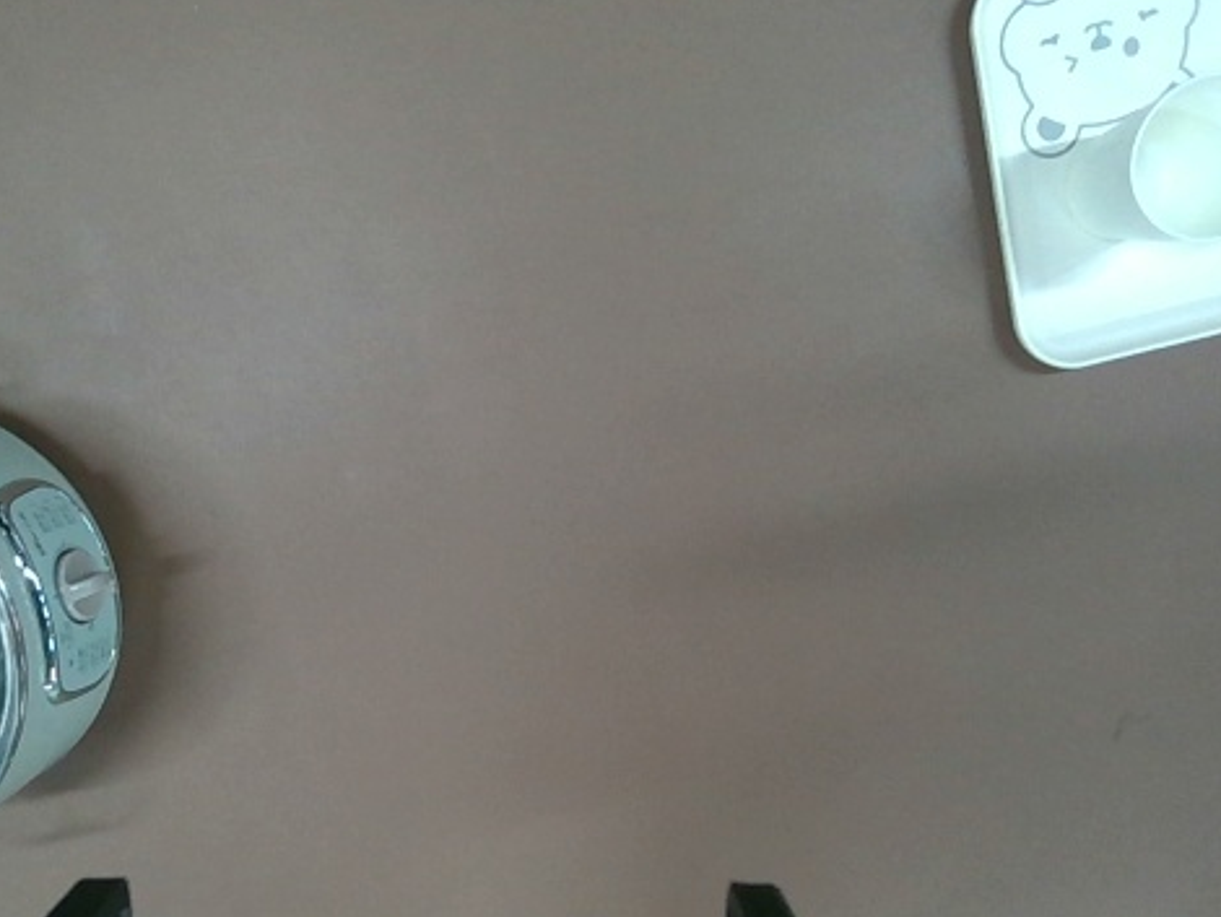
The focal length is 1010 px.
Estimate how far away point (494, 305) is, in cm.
58.7
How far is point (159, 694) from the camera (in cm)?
64.6
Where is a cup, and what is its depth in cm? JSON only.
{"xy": [1201, 162], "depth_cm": 51.2}
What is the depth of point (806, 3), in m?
0.547
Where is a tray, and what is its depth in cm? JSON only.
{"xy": [1092, 24], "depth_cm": 53.9}
